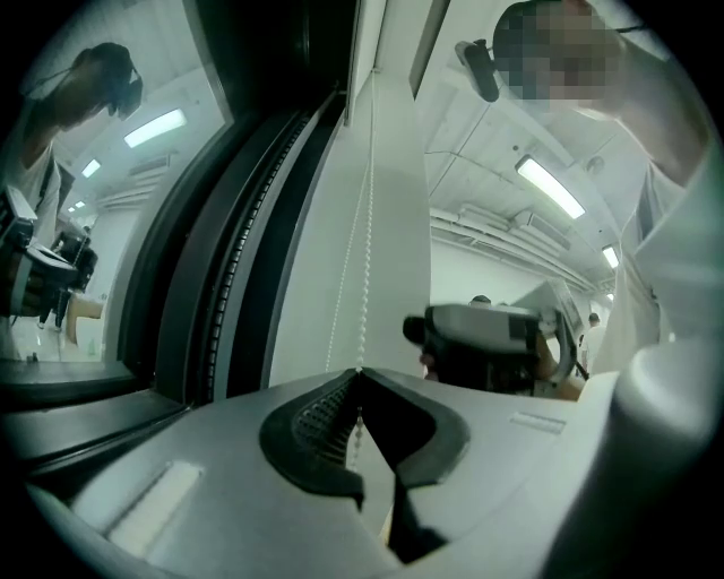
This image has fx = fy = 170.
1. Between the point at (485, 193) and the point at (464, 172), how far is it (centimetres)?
40.6 centimetres
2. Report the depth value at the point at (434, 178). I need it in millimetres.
1522 millimetres
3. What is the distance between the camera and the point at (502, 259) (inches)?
82.3 inches
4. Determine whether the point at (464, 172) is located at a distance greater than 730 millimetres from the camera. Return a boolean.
true
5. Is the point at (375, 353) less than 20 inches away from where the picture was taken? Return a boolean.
true
